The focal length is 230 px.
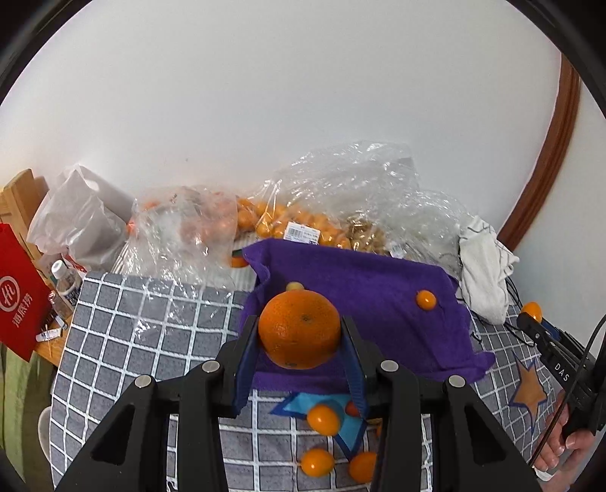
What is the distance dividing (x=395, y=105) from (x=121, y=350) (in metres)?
0.577

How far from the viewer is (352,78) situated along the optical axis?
29.5 centimetres

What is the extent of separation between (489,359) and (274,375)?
326mm

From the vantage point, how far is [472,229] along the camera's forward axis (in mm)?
483

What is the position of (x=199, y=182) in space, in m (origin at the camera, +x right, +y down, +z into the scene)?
(-0.205, -0.164, 0.426)

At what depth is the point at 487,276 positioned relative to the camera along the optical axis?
34.5 cm

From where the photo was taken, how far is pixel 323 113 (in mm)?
344

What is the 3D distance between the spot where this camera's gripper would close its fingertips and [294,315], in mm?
31

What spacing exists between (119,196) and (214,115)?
31.6 cm

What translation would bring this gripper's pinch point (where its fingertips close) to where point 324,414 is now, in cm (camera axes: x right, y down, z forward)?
(2.6, 12.3, 7.4)

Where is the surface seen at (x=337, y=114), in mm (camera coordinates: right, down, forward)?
(66, -260, 346)

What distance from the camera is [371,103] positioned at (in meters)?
0.327

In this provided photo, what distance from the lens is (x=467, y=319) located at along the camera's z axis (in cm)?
30.4

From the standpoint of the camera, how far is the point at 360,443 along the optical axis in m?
0.203

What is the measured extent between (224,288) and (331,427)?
22.8cm

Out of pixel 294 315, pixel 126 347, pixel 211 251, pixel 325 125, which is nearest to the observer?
pixel 294 315

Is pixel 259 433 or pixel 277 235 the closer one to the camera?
pixel 259 433

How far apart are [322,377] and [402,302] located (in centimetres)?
20.0

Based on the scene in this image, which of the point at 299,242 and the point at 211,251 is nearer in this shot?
the point at 211,251

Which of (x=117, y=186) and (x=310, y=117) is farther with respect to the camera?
(x=117, y=186)

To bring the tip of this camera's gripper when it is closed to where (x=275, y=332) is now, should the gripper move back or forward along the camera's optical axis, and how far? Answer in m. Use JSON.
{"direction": "back", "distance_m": 0.032}

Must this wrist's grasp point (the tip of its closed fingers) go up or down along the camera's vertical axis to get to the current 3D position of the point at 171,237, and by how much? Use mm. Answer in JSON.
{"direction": "up", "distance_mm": 71}

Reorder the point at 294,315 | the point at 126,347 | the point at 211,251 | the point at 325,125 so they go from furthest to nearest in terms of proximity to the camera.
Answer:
the point at 325,125, the point at 211,251, the point at 126,347, the point at 294,315

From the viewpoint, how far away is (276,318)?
0.102 m

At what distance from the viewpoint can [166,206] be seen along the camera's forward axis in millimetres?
308

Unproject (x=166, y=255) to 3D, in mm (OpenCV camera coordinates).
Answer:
(-191, -11, 297)

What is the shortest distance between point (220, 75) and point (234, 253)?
1.032ft
